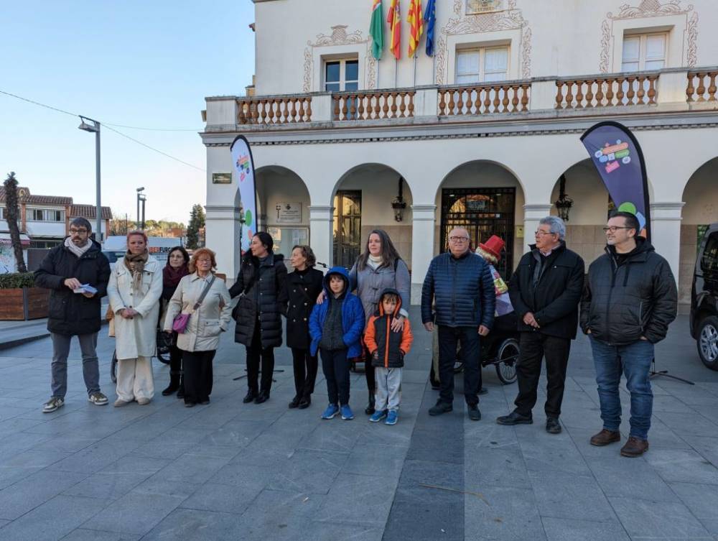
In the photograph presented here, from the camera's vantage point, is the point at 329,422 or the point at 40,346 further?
the point at 40,346

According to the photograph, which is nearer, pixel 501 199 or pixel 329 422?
pixel 329 422

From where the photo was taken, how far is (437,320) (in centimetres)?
471

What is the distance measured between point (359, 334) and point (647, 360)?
2.53 meters

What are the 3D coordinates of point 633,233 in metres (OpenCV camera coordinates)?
(2.29, -0.31, 3.79)

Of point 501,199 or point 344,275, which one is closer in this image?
point 344,275

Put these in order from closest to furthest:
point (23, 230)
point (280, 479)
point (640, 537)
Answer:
point (640, 537)
point (280, 479)
point (23, 230)

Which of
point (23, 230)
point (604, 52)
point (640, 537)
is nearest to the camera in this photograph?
point (640, 537)

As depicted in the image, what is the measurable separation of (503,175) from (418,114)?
3.28 metres

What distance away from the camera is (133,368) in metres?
5.16

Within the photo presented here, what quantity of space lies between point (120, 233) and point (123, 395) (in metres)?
80.0

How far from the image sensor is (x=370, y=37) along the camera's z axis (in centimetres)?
1391

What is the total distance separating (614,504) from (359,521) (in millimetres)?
1708

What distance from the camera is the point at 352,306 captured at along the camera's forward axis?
466cm

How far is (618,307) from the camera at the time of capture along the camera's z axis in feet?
12.4

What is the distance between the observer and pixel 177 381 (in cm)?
557

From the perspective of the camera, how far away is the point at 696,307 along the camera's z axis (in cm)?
713

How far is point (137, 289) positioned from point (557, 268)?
4.39 meters

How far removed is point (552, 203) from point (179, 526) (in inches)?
498

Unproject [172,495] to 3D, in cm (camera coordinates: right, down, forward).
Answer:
(-130, 157, 318)

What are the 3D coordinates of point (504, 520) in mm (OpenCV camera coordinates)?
(914, 1571, 2857)

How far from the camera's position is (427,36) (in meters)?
13.2

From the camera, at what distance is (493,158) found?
11.7m
